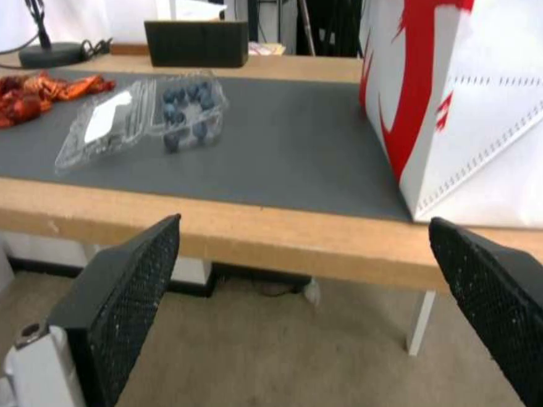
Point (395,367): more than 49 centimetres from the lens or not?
yes
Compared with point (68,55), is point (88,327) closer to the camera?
yes
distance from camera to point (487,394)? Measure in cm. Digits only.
97.3
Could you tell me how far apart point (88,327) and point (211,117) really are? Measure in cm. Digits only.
37.2
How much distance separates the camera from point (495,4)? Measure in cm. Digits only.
19.9
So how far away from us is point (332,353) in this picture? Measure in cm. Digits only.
108.0
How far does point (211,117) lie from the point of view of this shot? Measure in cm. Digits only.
42.1
